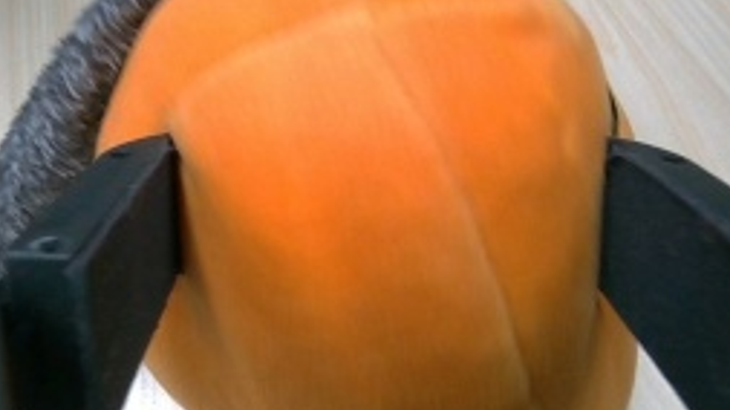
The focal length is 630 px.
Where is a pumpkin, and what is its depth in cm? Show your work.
Location: (362, 70)
Opposite edges: (184, 227), (601, 190)
Span in pixels = √((601 - 184)² + (227 - 190)²) = 419 px
Real span ≈ 6.0 cm
Distance from the camera = focal length × real span / span in pixels = 630 × 6.0 / 419 = 9.0 cm
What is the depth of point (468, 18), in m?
0.090
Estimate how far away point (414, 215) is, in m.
0.079
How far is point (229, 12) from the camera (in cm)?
10.7
